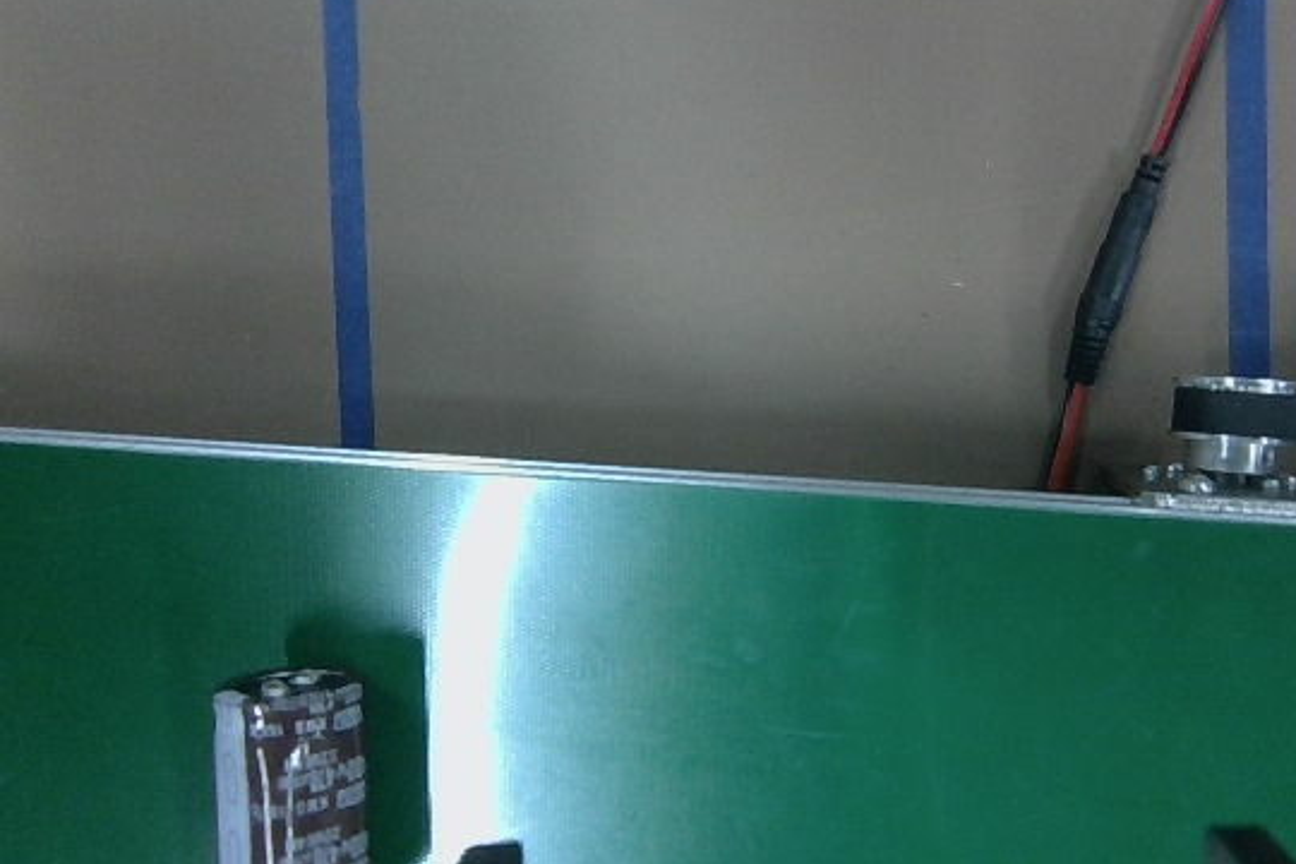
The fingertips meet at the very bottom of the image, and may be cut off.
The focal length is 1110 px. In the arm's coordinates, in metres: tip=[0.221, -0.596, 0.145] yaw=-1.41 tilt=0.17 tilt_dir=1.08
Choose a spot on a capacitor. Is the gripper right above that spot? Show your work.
Capacitor: pixel (291, 764)
Going straight down, the gripper lands at: (880, 727)
Offset right in the image ≈ -0.125 m
Offset up in the image ≈ -0.007 m
Image right, in the arm's axes = (cos(yaw), sin(yaw)) = (cos(-1.41), sin(-1.41)) = (0.160, -0.987)
Image up, in the arm's axes = (-sin(yaw), cos(yaw)) = (0.987, 0.160)
Move = offset right · image right + offset up · image up = -0.125 · (0.160, -0.987) + (-0.007) · (0.987, 0.160) = (-0.027, 0.122) m
Target = tip + move = (0.221, -0.596) + (-0.027, 0.122) = (0.194, -0.474) m
Distance to move = √((-0.027)² + 0.122²) = 0.125 m
Lined up (within 0.02 m)? 0.125 ≥ 0.02, so no
